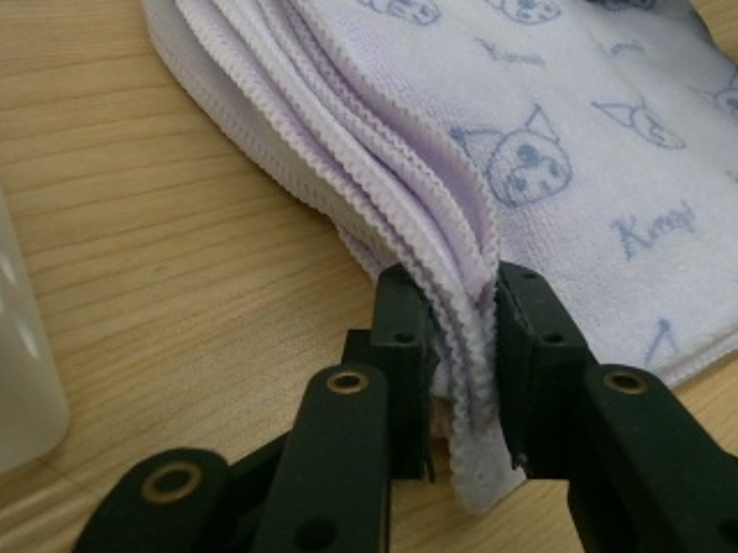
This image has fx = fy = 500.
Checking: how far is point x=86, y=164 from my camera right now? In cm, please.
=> About 12.9 centimeters.
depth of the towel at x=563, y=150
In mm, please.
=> Approximately 108 millimeters.
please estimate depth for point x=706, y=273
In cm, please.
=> Estimated at 10.7 centimeters.
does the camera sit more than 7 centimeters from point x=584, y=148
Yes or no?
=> yes
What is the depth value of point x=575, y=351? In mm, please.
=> I'd estimate 70 millimeters.
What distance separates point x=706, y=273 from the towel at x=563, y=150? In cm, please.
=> 4.3 centimeters
